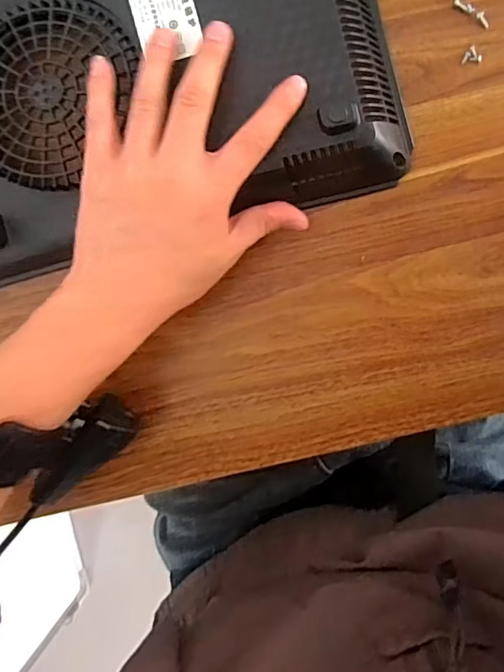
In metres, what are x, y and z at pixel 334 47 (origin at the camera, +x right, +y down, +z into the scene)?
(0.051, -0.183, 0.285)

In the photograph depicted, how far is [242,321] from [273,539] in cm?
18.8

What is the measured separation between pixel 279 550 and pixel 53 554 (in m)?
0.957

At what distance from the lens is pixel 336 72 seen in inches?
11.22

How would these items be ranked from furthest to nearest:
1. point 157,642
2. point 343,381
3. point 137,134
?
point 343,381 → point 157,642 → point 137,134

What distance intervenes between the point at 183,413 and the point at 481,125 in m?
0.293

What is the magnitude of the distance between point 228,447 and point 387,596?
0.473 feet

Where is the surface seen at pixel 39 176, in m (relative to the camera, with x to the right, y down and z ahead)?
(-0.132, -0.108, 0.345)

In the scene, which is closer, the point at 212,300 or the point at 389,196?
the point at 389,196

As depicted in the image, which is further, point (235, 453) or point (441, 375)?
point (235, 453)

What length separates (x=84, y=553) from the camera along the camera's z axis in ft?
4.275

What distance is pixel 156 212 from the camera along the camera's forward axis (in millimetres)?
297

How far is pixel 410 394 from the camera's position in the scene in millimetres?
352

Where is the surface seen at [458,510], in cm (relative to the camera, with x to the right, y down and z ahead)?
(13.8, 11.0, 33.7)

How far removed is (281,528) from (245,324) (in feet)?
0.601

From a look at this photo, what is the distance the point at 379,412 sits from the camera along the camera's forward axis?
1.178 feet

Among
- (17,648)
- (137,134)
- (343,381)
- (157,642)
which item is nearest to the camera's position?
(137,134)

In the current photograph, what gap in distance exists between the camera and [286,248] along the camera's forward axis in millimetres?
356

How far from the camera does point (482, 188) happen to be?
1.029 ft

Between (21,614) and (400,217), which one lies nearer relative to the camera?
(400,217)

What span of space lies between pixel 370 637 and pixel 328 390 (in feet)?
0.461

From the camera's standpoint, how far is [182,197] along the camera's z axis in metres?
0.298

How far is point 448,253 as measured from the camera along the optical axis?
0.327 meters
